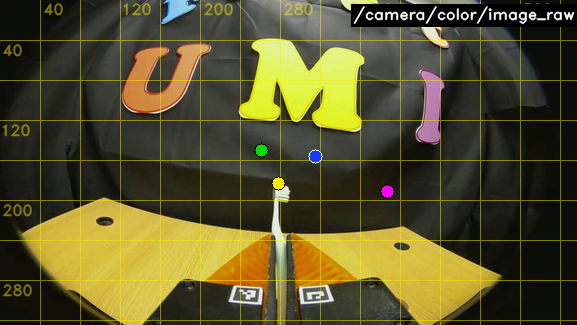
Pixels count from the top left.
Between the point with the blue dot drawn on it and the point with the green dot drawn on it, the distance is 14 centimeters.
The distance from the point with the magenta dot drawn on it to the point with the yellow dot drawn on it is 33 centimeters.
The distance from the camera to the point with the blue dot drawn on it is 46 centimeters.
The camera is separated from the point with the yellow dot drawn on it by 46 centimeters.
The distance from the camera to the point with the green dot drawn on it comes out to 45 centimeters.
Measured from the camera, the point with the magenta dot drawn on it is 51 centimeters away.
